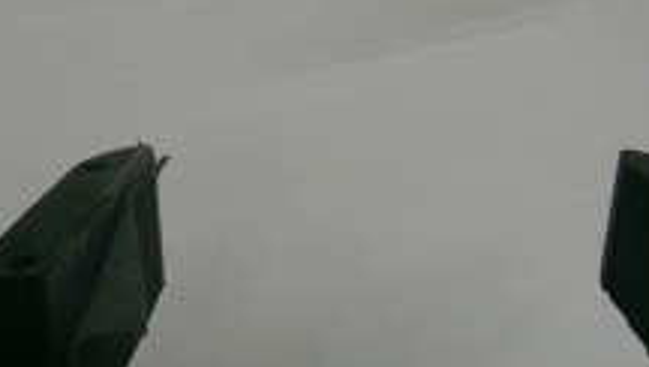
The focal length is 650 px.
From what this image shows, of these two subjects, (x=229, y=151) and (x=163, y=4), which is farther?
(x=163, y=4)

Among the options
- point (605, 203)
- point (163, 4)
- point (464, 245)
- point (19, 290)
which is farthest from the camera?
point (163, 4)

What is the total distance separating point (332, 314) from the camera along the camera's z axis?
0.527 ft

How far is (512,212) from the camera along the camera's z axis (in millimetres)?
198

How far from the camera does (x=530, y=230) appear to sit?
19.4cm

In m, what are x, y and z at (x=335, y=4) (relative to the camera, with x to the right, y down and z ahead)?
(0.004, -0.069, 0.251)

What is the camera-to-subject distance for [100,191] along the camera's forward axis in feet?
0.274

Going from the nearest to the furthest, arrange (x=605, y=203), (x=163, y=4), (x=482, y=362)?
(x=482, y=362), (x=605, y=203), (x=163, y=4)

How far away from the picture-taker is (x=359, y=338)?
0.158 m

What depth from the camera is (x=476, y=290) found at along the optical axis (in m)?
0.175

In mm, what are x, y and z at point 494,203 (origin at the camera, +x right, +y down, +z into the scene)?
(51, 6, 199)

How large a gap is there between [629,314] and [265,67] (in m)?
0.151

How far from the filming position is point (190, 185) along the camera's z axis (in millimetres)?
178

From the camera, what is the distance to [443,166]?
205 mm

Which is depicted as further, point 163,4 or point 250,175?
point 163,4

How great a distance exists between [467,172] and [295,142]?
0.055m

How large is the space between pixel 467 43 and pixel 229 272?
0.141m

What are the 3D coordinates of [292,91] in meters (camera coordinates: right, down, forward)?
(-0.010, -0.030, 0.213)

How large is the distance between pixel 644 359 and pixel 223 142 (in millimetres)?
128

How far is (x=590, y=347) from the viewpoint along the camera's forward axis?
170 millimetres
